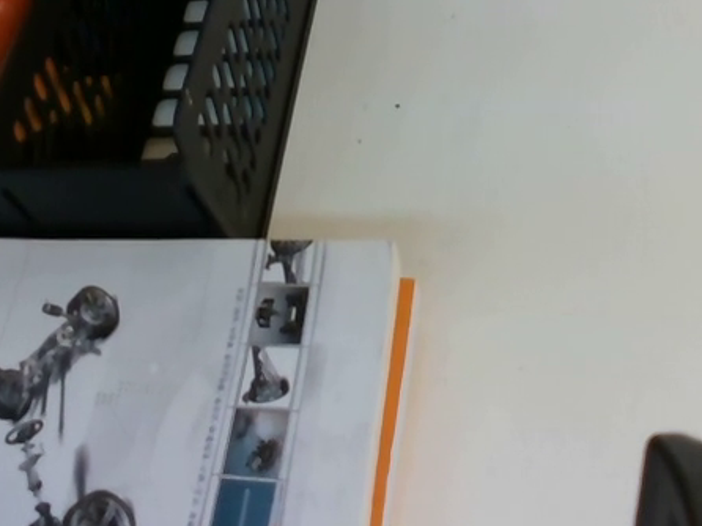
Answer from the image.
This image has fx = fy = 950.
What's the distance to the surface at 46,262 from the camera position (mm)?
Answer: 392 mm
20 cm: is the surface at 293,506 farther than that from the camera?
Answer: yes
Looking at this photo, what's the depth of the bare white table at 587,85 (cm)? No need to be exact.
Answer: 45 cm
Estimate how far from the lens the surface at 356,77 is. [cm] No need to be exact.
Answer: 48 cm
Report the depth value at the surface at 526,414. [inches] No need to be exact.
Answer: 15 in
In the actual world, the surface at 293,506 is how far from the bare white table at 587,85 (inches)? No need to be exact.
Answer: 10 in
